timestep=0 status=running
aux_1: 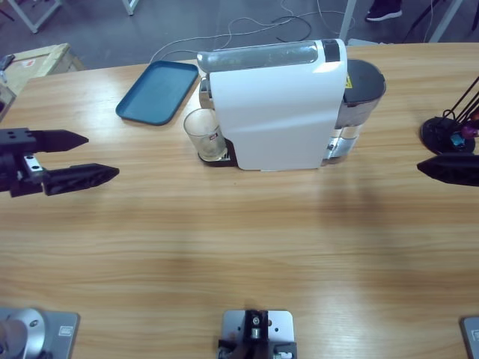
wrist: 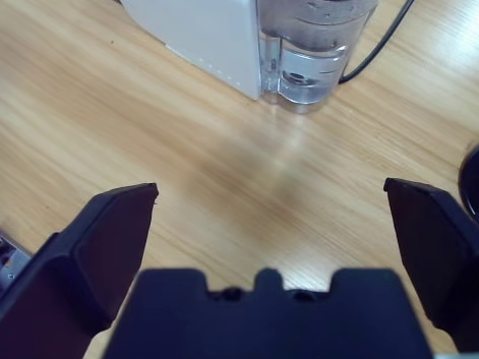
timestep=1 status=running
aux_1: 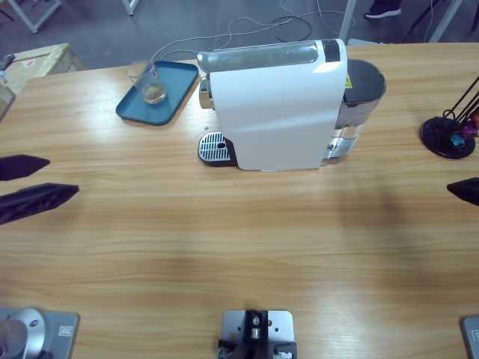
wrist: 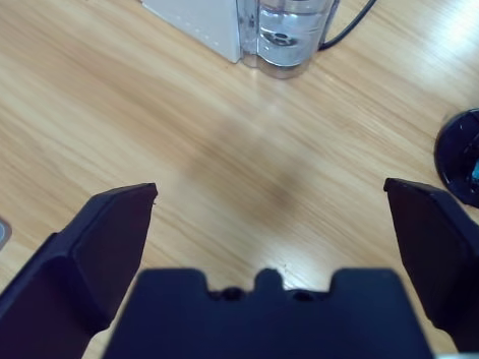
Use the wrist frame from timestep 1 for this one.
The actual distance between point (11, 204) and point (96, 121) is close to 11.8 cm.
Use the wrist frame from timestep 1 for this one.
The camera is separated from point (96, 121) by 33.6 cm.
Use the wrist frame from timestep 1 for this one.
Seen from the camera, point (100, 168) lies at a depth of 32.6 cm.
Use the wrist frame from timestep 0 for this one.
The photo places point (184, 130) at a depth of 34.6 cm.
